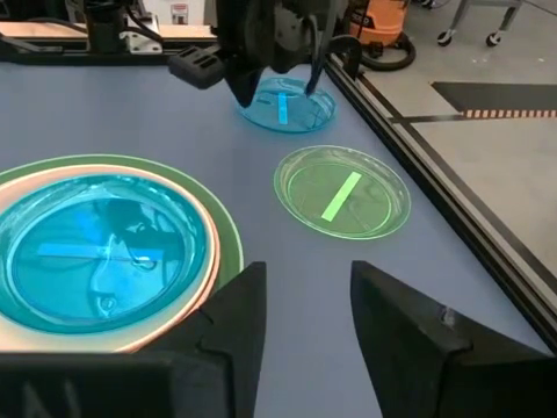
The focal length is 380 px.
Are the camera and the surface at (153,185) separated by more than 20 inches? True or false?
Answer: false
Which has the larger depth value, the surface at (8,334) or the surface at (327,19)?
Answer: the surface at (327,19)
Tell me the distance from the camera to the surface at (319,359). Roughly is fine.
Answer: approximately 11 inches
